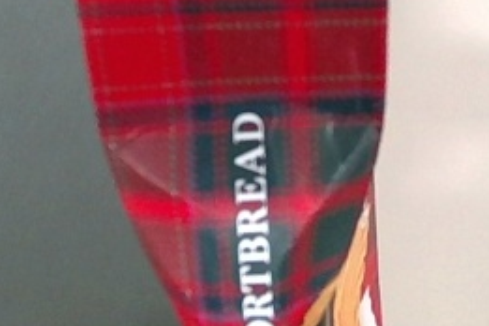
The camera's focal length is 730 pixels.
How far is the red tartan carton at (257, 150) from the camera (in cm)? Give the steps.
Actual span ~ 3.6 cm
Edge pixels: (115, 175), (379, 130)
Span in pixels = sqrt((379 - 115)**2 + (175 - 130)**2) = 268 px
Depth = focal length * actual span / span in pixels = 730 * 3.6 / 268 = 9.8 cm
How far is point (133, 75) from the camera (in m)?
0.095
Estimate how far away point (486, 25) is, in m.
0.279
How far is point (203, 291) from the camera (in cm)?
10.1
